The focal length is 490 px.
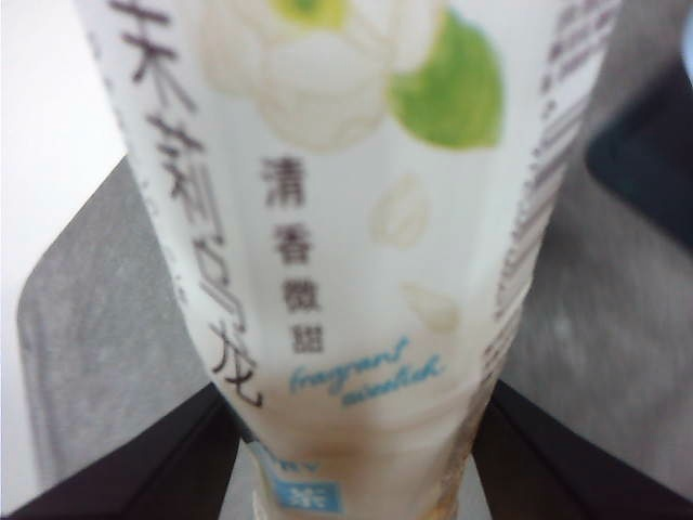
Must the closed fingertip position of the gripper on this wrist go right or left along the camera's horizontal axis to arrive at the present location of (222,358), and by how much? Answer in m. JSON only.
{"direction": "left", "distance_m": 0.020}

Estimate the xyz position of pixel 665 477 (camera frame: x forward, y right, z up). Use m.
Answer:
(0.224, 0.141, -0.099)

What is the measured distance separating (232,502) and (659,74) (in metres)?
0.39

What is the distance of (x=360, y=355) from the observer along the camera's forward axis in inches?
2.46

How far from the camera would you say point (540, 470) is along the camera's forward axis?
7.9 cm

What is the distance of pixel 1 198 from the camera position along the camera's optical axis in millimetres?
531

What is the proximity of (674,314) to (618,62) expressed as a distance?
6.17 inches

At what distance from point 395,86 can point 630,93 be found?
30.3cm

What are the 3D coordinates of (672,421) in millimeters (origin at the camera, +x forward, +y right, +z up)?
(229, 147, -75)

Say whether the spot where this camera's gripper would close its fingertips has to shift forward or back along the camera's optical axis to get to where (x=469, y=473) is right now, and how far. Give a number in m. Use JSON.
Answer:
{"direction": "forward", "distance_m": 0.153}

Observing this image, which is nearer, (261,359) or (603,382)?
(261,359)

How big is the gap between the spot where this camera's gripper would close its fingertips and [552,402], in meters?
0.18

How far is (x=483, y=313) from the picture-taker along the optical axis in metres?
0.06

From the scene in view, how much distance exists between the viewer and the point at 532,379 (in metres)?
0.27

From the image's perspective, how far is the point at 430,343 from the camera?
63 millimetres

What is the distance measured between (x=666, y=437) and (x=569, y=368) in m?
0.05

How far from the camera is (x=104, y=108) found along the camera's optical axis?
0.52 m

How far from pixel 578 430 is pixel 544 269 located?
88 mm

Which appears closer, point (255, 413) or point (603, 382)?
point (255, 413)

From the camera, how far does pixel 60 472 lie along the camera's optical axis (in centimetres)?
48.8

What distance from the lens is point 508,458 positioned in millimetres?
91

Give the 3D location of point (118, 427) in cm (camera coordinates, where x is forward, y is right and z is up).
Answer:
(45.7, -21.8, -15.4)

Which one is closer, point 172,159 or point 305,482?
point 172,159

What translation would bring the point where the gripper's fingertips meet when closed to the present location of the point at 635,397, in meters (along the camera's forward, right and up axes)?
(0.116, 0.135, -0.036)

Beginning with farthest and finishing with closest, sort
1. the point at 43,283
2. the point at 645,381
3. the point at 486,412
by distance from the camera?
the point at 43,283 → the point at 645,381 → the point at 486,412

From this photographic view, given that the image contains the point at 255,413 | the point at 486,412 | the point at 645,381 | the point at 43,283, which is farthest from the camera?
the point at 43,283

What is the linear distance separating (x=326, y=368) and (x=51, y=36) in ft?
1.72
